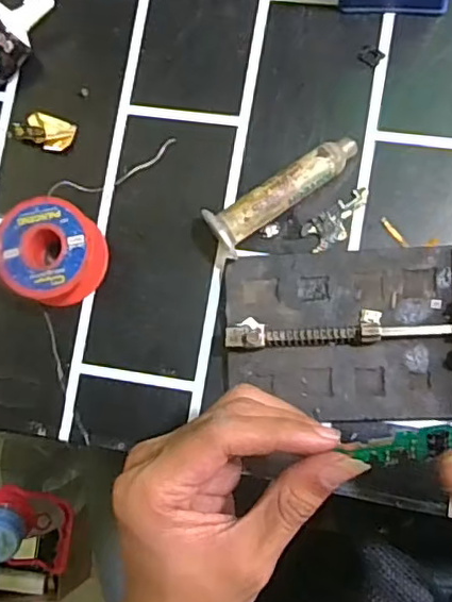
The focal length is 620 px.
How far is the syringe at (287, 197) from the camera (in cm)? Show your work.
Edges: (217, 239), (347, 137)
True size ~ 8.8 cm
Size in the image = sqrt((347 - 217)**2 + (239 - 137)**2) = 165 px
Depth = focal length * true size / size in the image = 620 * 8.8 / 165 = 33.1 cm
